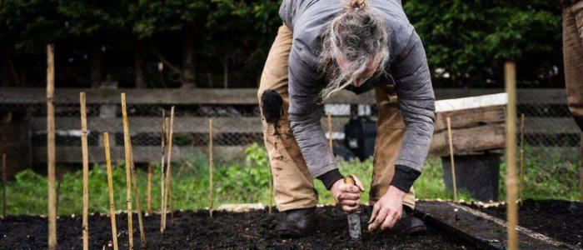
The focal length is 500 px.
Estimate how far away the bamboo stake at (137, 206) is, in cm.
208.6
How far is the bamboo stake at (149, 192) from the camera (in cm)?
264.6
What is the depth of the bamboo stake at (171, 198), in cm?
276.6
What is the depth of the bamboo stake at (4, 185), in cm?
278.9
